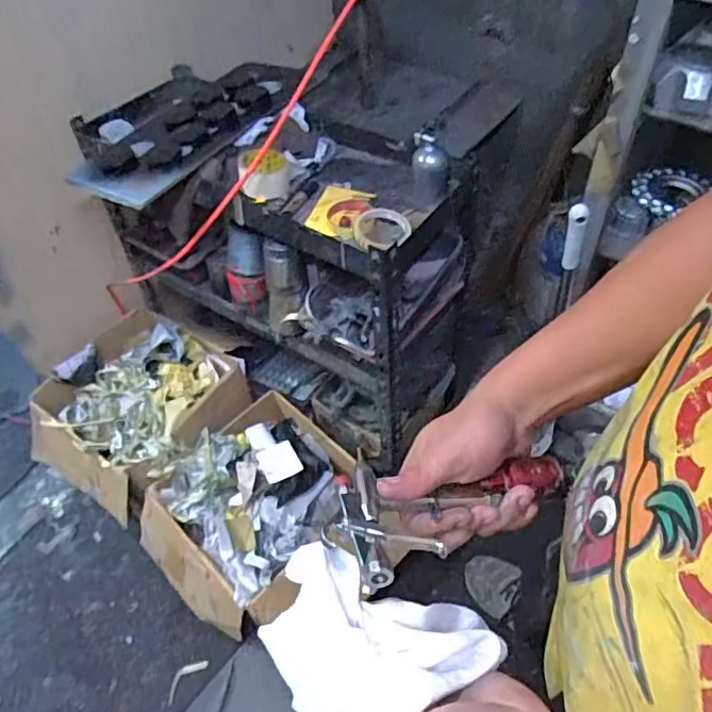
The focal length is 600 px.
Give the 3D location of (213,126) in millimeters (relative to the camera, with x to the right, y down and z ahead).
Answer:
(-266, -432, 1127)

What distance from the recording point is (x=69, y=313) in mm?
1445

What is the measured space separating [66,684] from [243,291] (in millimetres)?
898

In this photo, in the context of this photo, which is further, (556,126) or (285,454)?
(556,126)

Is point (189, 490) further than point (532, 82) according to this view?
No

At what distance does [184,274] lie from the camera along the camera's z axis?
1402 mm

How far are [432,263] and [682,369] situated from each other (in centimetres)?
93.7

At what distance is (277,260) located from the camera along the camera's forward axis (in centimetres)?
111.3

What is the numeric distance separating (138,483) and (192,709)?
457 mm

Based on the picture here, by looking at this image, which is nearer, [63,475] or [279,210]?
[279,210]

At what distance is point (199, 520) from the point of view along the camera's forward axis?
4.072 feet

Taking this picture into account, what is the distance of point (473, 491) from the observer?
43.2 cm

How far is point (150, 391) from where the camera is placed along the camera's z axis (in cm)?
137.6

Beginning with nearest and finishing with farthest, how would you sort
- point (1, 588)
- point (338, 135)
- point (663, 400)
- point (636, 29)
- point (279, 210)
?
point (663, 400)
point (636, 29)
point (279, 210)
point (338, 135)
point (1, 588)

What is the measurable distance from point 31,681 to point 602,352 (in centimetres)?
138.6

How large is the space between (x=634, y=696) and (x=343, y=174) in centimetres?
103.4

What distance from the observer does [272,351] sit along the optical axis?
1612 millimetres

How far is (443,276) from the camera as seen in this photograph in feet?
3.828

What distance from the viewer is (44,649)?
4.343 ft

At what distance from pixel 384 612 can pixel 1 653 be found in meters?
1.323

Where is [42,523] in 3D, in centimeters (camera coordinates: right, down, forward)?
(-75.9, 40.4, 148.3)

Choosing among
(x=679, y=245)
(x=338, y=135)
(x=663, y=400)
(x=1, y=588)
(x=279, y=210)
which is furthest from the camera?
(x=1, y=588)

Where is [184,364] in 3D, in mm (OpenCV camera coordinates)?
(-410, 19, 1452)
